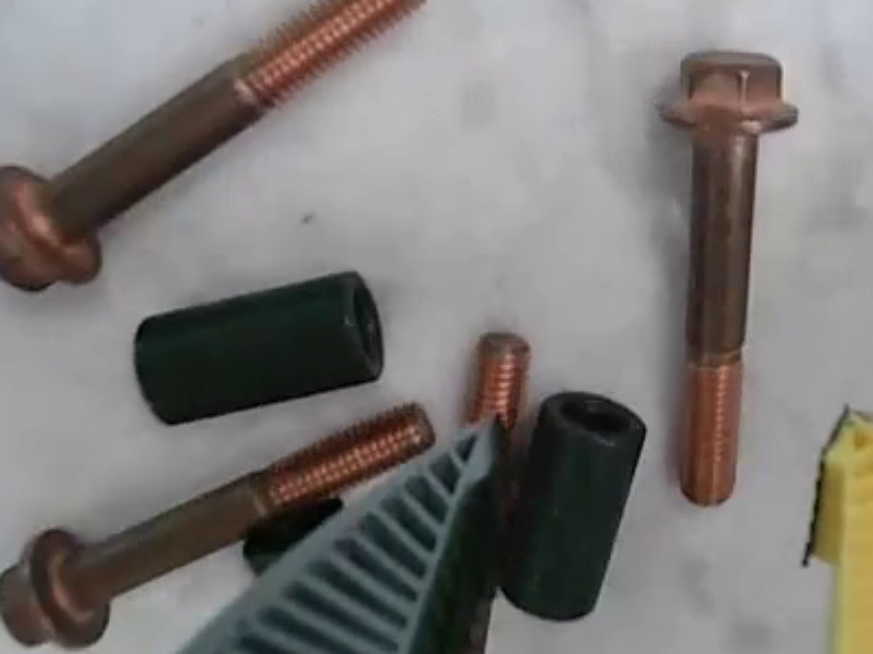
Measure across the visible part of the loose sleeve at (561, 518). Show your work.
True size ≈ 4.0 cm
Edges: (534, 614), (598, 394)
Size in the image = √((598 - 534)² + (614 - 394)²) = 229 px
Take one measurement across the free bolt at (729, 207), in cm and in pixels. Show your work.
True size ≈ 7.7 cm
Edges: (729, 53), (729, 495)
Size in the image = 495 - 53 = 442 px
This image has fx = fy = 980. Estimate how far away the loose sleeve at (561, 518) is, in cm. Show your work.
Distance = focal length × true size / size in the image = 980 × 4.0 / 229 = 17.1 cm
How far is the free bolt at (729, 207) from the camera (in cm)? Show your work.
Distance = focal length × true size / size in the image = 980 × 7.7 / 442 = 17.1 cm
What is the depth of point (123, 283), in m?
0.173
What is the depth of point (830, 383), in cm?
17.7
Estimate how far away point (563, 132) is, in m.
0.166
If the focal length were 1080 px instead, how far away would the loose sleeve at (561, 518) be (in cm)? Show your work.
Distance = focal length × true size / size in the image = 1080 × 4.0 / 229 = 18.9 cm
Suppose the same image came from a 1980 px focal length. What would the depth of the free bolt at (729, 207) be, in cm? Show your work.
Distance = focal length × true size / size in the image = 1980 × 7.7 / 442 = 34.5 cm
